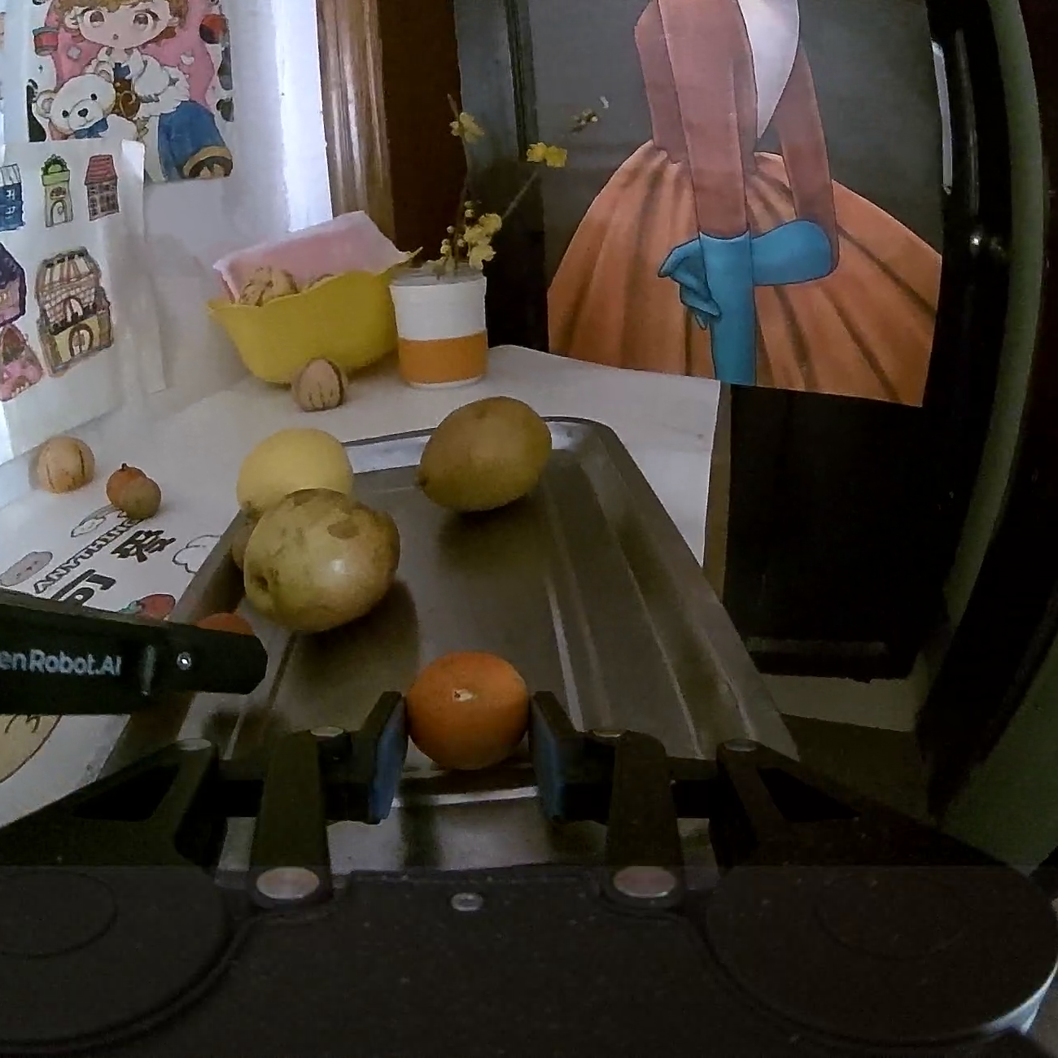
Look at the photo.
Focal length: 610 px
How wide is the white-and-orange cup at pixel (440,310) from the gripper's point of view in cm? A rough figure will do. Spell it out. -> Seven centimetres.
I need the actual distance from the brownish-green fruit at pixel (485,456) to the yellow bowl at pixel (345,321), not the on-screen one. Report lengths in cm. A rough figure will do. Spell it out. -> Thirty centimetres.
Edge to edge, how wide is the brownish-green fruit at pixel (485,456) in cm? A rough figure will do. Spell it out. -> Five centimetres.
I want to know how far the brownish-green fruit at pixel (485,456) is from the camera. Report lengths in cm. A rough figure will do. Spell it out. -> Twenty-seven centimetres.
